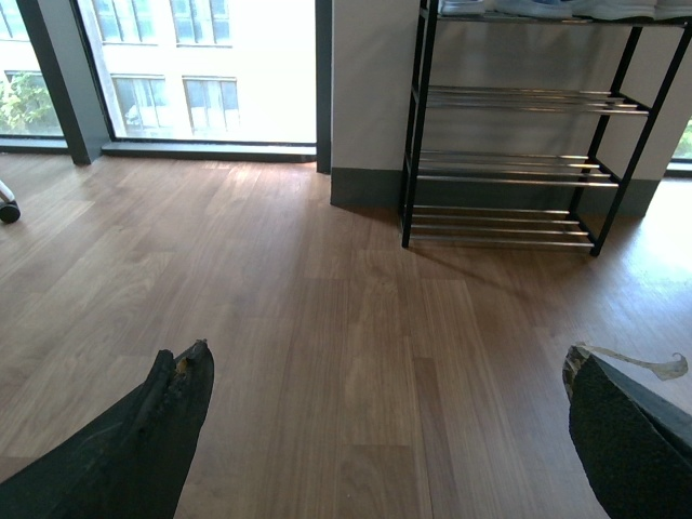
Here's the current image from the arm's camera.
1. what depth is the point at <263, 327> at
0.836 m
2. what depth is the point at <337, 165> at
1.270 m
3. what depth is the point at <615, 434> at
0.080 m
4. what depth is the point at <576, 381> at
0.091 m
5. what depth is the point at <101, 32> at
1.523 m
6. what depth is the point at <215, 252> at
1.076 m
